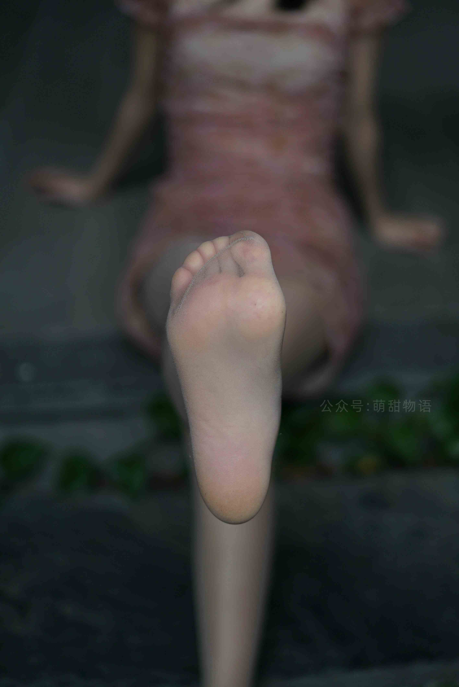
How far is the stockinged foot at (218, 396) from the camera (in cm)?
76.2
